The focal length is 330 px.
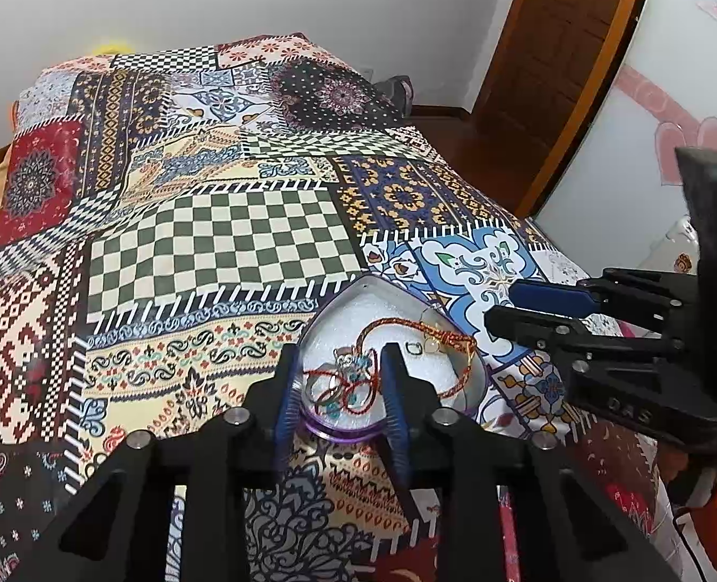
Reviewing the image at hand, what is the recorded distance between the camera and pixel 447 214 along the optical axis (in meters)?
0.312

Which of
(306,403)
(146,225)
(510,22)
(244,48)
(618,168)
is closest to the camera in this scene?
(306,403)

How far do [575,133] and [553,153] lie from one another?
130mm

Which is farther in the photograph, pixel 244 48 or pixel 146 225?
pixel 244 48

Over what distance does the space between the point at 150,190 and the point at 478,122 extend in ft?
7.094

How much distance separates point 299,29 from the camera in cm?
110.7

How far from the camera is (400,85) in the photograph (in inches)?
54.21

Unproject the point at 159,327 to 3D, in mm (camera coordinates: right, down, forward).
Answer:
(-123, 24, 179)

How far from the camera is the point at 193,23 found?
85.6 centimetres

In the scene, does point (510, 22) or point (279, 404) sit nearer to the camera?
point (279, 404)

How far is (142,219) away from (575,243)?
4.266 ft

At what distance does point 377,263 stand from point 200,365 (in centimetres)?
14.8

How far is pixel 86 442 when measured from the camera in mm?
121

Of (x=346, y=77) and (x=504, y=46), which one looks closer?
(x=346, y=77)

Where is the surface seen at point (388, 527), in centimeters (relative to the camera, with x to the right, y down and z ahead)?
(1.6, 11.7, 13.3)

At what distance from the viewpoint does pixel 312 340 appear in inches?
6.54

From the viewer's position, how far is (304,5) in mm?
1012

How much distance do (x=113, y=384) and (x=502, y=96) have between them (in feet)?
7.244

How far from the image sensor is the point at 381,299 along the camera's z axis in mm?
195

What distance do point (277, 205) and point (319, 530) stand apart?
0.232 m

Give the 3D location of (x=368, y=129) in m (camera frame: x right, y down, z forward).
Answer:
(0.019, -0.285, 0.538)

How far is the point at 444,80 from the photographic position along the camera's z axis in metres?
1.730

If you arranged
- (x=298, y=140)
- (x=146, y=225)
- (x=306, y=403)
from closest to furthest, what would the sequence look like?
(x=306, y=403) → (x=146, y=225) → (x=298, y=140)
